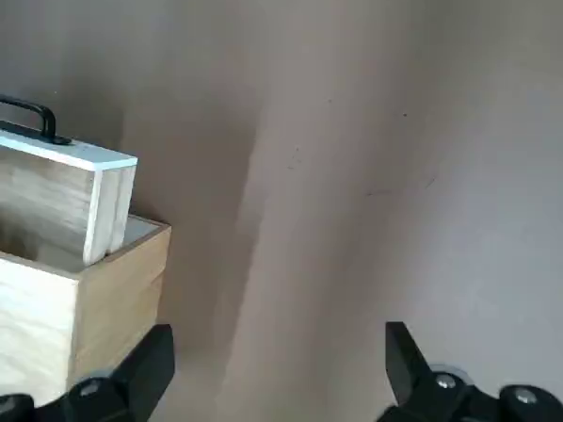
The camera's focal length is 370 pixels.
* **the handle at (47,135) forward offset from the gripper tips along the approach axis:** 251 mm
* **the handle at (47,135) vertical offset from gripper line, end-effector frame:** 94 mm up
